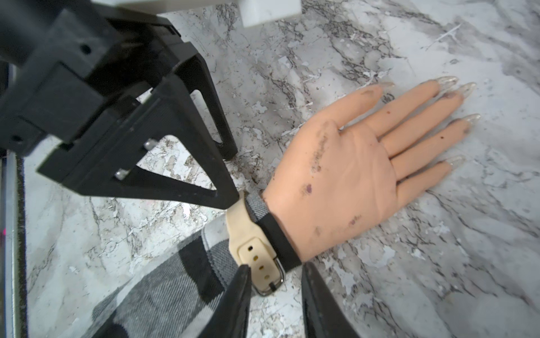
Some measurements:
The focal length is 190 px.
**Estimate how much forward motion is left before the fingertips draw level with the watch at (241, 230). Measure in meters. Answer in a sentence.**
Ignoring sideways offset, the watch at (241, 230) is ahead of the fingertips along the approach axis by 0.020 meters.

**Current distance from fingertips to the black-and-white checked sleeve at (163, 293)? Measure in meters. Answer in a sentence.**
The black-and-white checked sleeve at (163, 293) lies roughly 0.061 meters from the fingertips.

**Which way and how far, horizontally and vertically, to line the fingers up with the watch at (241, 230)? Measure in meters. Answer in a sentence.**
The in-plane displacement between the gripper axis and the watch at (241, 230) amounts to 0.018 meters left and 0.009 meters up.

